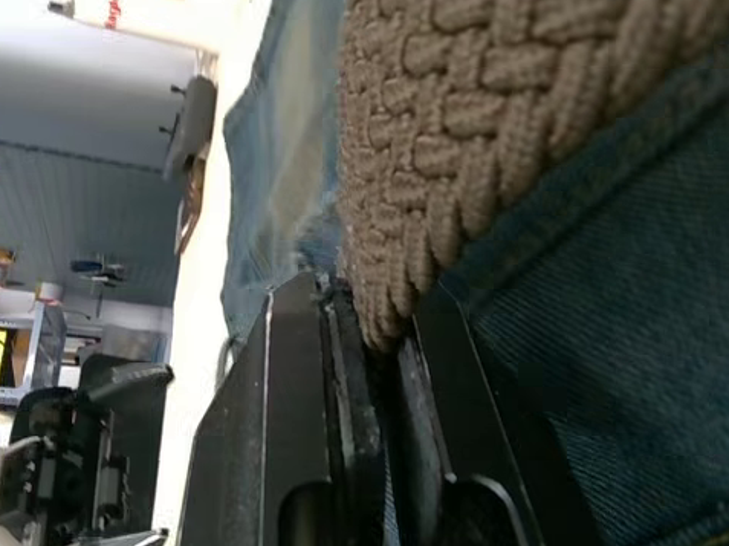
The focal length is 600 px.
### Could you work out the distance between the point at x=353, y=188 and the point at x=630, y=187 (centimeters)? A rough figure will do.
Approx. 5 cm.

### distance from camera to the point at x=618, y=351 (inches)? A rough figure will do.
Approx. 4 in.

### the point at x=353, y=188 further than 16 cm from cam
No.

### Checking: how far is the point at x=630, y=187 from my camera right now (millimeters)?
Approx. 96 mm.

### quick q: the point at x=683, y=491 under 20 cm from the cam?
Yes.

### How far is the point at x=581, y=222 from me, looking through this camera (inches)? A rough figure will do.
Approx. 4 in.

